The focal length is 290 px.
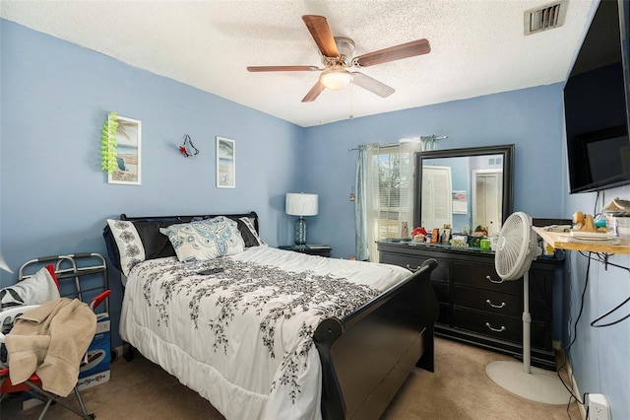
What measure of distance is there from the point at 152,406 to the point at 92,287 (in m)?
1.13

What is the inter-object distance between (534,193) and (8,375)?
411 centimetres

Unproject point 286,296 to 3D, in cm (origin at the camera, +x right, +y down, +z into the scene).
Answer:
(-16, 50, 165)

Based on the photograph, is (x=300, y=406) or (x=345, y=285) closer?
(x=300, y=406)

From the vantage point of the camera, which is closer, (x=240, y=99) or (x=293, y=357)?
(x=293, y=357)

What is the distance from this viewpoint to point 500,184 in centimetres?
296

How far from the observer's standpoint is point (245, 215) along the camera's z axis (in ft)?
11.9

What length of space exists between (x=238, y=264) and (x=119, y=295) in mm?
1136

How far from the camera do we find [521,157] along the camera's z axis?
291 cm

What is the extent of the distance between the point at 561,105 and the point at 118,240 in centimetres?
414

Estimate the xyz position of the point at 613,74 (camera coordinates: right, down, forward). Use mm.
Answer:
(1058, -479, 1012)

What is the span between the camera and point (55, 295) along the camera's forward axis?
1898 mm

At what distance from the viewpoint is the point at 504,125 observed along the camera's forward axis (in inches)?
118

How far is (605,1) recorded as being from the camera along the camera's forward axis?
0.99 metres

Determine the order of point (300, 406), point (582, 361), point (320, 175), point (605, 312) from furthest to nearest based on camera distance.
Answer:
1. point (320, 175)
2. point (582, 361)
3. point (605, 312)
4. point (300, 406)

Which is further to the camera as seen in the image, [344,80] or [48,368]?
[344,80]

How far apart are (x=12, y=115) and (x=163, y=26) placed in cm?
123

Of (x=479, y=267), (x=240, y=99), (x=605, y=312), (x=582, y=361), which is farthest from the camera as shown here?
(x=240, y=99)

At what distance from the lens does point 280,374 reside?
1.20 m

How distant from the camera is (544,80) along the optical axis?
2.71m

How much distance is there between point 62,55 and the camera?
7.25 ft

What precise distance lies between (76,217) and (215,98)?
6.02ft

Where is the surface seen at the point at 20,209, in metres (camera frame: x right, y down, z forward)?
(-2.10, 0.00, 2.03)
